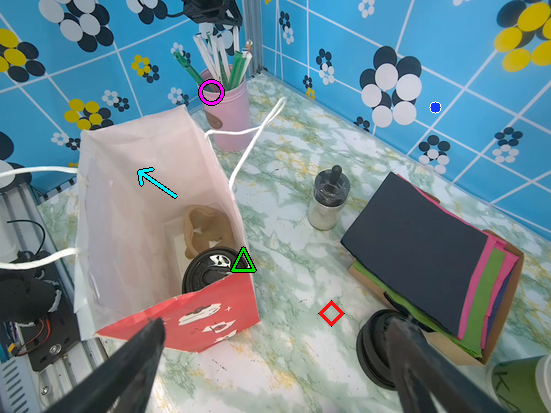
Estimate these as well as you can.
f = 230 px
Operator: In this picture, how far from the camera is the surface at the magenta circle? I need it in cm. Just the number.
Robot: 50.8
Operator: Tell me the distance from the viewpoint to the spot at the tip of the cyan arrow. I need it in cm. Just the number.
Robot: 31.5
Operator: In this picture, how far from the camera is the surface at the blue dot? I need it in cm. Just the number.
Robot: 50.2
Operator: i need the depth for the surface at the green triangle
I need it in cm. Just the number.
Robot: 31.7
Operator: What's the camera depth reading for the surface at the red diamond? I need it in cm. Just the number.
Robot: 40.3
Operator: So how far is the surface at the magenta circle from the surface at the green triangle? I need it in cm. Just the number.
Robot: 37.5
